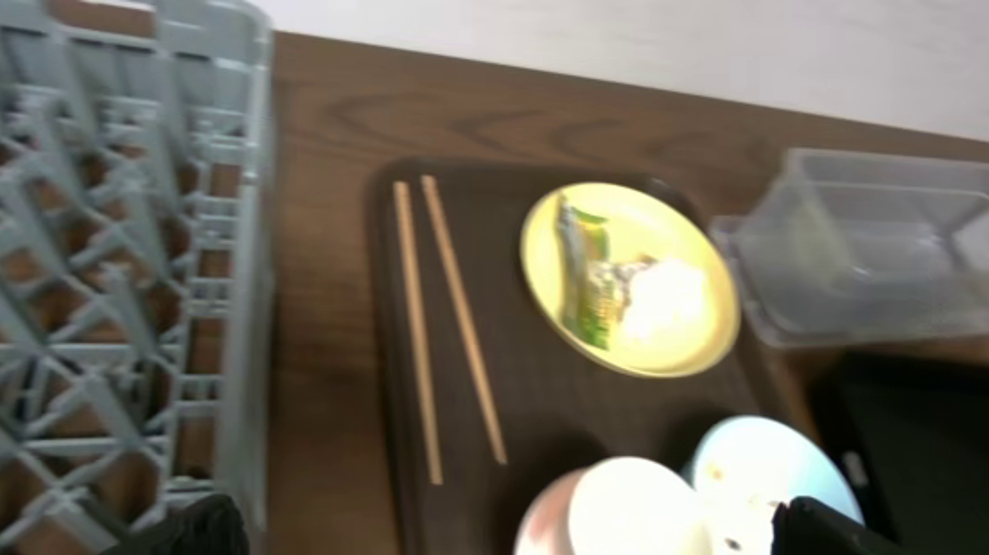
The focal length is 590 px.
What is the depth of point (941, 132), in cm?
80.0
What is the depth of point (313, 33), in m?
0.526
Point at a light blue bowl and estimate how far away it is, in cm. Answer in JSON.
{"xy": [749, 442], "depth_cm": 40.4}
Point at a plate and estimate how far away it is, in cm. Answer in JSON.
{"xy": [654, 232], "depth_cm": 51.0}
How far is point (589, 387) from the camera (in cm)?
41.6
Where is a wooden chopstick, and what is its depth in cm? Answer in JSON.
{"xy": [462, 311], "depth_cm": 41.6}
